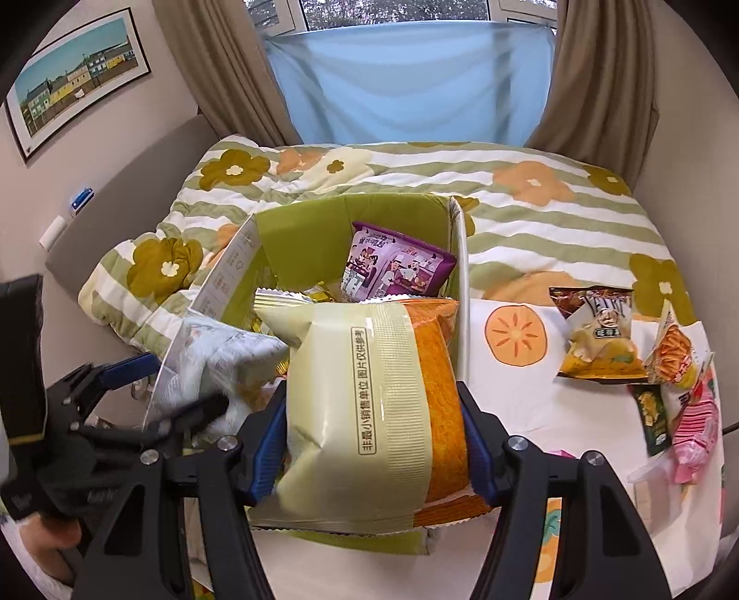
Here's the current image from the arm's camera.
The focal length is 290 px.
Input: What's the distance to the point at (387, 247) from the camera position? Answer in mm. Just the number.
Output: 283
Input: need distance the point at (535, 435) to the point at (553, 232)
Answer in mm. Just the number.
Output: 613
Input: Distance of the point at (535, 435) from the lens? Answer in mm. Just the number.
Output: 232
Input: Is the point at (363, 255) less than 150 millimeters from the camera? Return a boolean.
Output: False
